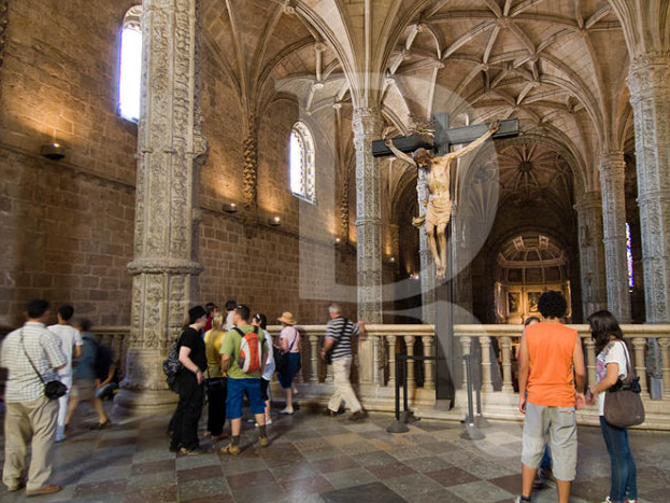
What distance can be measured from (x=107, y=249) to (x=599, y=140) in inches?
682

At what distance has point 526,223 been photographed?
3400 centimetres

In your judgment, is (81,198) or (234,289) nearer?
(81,198)

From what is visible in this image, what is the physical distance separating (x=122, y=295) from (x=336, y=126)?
13.1 meters

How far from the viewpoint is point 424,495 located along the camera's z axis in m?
3.58

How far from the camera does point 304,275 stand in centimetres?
1983

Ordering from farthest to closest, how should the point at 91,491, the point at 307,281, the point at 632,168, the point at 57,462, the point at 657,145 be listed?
the point at 632,168
the point at 307,281
the point at 657,145
the point at 57,462
the point at 91,491

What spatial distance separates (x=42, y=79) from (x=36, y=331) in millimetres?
8435

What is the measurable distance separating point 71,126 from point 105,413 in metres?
7.07

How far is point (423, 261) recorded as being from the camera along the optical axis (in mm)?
19096

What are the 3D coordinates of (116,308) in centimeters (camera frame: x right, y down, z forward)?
(-500, 131, 1165)

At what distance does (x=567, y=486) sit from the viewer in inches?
122

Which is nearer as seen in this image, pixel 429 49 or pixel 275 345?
pixel 275 345

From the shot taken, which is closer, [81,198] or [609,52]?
[81,198]

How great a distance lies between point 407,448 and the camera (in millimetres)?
4838

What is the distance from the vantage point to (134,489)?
152 inches

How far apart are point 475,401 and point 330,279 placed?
626 inches

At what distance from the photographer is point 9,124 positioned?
9.77 meters

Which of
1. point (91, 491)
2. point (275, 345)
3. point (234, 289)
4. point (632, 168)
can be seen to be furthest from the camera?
point (632, 168)

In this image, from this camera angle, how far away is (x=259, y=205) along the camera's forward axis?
56.5 feet

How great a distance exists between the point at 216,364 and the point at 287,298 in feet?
42.3

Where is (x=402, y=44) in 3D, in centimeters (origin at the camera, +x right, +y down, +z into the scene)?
(238, -721, 1695)

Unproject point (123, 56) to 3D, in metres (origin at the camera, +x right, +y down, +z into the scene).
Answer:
(-5.24, -4.84, 12.51)
